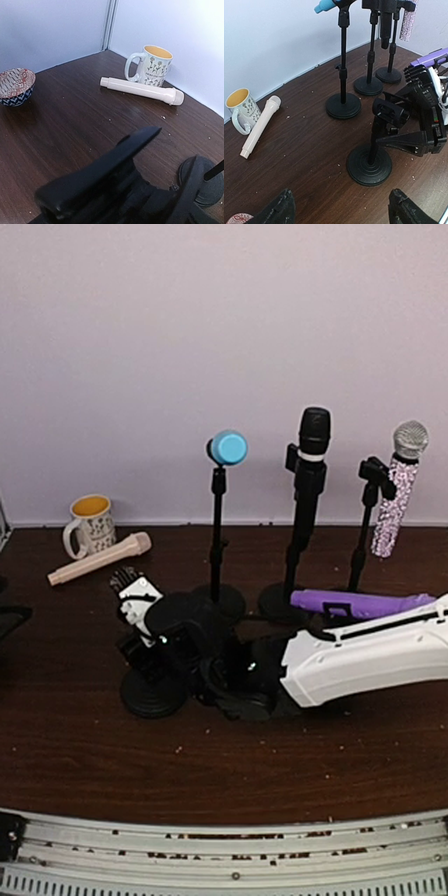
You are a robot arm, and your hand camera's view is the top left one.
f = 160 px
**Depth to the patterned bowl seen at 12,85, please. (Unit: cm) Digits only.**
35.8

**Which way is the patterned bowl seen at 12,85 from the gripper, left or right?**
left

